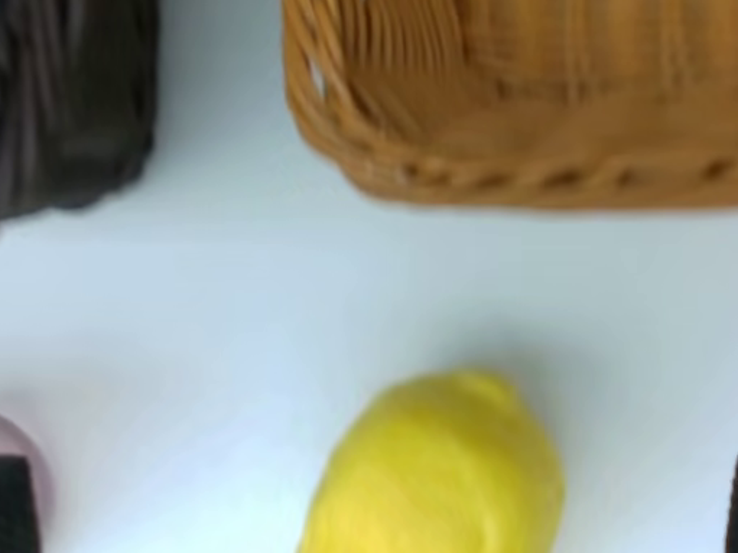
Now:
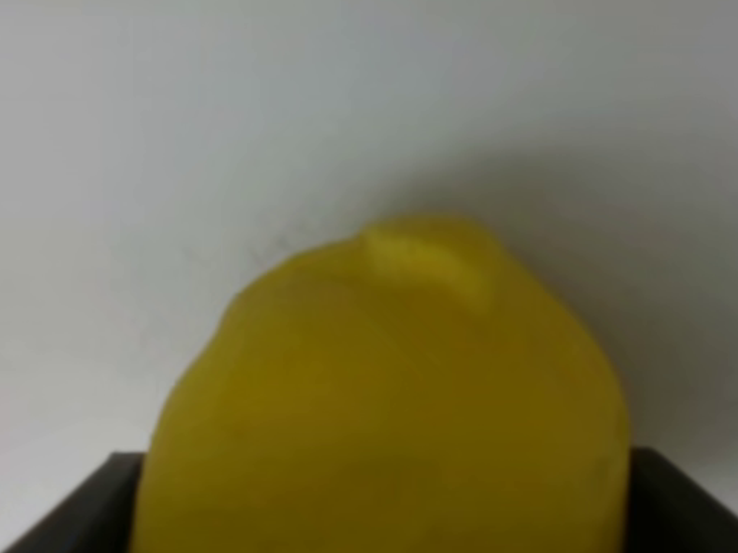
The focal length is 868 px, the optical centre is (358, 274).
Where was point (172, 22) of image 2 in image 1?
[349, 261]
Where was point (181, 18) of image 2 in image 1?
[354, 259]
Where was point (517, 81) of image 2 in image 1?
[523, 323]
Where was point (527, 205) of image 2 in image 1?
[520, 387]
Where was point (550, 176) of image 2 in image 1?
[534, 374]
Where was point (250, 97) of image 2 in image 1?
[382, 305]
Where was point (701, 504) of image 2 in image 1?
on the gripper
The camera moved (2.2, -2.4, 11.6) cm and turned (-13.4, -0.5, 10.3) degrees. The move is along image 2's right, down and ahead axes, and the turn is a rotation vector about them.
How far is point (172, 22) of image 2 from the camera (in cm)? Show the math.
Match in image 1: (349, 261)
Lens distortion: small
With the camera's turn undone = (349, 261) rotated by (13.4, 0.5, -10.3) degrees = (335, 56)
Shift in x = 335 - 172 = 163 px
Pixels from centre = 335 - 358 = -23 px
Depth = (focal length * move right - pixels from centre * move ahead) / shift = (868 * 2.2 - (-23) * 11.6) / 163 = (1909.6 - (-266.8)) / 163 = 2176.4 / 163 = 13.4 cm
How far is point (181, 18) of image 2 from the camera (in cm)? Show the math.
Match in image 1: (354, 259)
Lens distortion: small
With the camera's turn undone = (354, 259) rotated by (13.4, 0.5, -10.3) degrees = (340, 53)
Shift in x = 340 - 181 = 159 px
Pixels from centre = 340 - 358 = -18 px
Depth = (focal length * move right - pixels from centre * move ahead) / shift = (868 * 2.2 - (-18) * 11.6) / 159 = (1909.6 - (-208.8)) / 159 = 2118.4 / 159 = 13.3 cm
